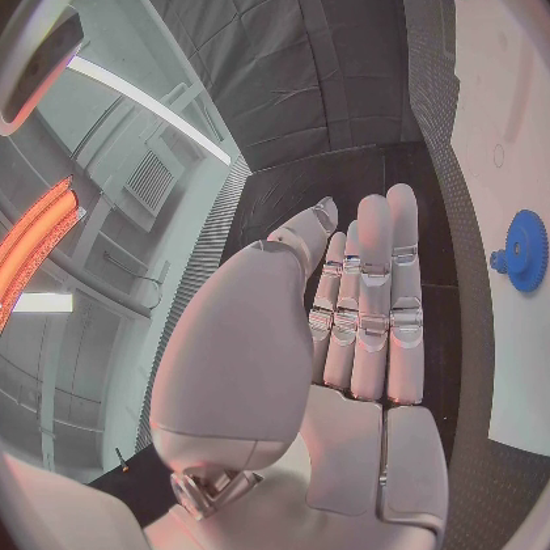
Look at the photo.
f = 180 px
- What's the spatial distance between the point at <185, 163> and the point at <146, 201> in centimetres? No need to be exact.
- approximately 73 cm
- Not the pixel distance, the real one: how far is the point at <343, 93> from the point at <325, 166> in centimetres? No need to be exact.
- approximately 38 cm
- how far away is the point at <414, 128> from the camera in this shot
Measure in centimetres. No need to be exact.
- approximately 71 cm
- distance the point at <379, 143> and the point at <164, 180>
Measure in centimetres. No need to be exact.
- approximately 212 cm
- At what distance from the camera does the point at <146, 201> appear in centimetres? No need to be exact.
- approximately 158 cm
